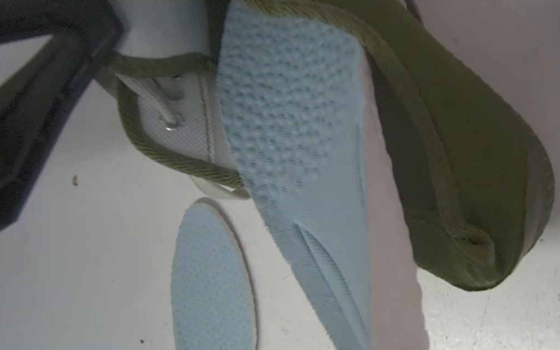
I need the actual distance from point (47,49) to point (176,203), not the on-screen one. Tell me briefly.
About 15.6 cm apart.
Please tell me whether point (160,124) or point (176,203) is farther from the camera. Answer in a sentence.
Point (176,203) is deeper.
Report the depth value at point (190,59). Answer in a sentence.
I'd say 16.8 cm.
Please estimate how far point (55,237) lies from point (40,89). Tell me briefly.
Roughly 29.9 cm.
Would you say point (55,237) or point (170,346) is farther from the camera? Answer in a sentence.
Point (55,237) is the farther one.
